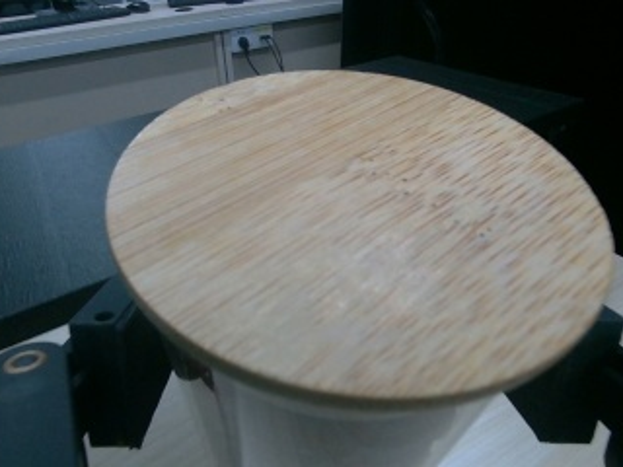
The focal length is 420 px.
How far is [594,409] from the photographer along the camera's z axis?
76 mm

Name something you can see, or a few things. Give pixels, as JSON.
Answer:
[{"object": "white jar", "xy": [316, 431]}]

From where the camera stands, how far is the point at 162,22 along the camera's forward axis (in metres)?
1.446

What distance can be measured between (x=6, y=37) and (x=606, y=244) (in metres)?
1.785

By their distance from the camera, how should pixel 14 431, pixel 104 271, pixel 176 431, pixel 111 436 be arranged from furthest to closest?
pixel 176 431
pixel 104 271
pixel 111 436
pixel 14 431

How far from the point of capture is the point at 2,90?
1315mm

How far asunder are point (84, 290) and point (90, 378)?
0.163 metres

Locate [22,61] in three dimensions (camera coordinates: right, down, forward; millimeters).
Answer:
(-930, -555, 1304)

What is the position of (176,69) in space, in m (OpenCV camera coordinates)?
(-0.506, -0.615, 1.551)

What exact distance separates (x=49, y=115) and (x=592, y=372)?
5.568 ft

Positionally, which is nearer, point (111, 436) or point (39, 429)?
point (39, 429)

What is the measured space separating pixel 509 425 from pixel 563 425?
1.009ft

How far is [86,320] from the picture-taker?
69 millimetres

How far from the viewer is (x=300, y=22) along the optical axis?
1.686 m

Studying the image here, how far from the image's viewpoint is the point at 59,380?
0.059 metres

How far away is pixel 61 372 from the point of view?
2.40 inches

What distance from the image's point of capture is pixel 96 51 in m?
1.398
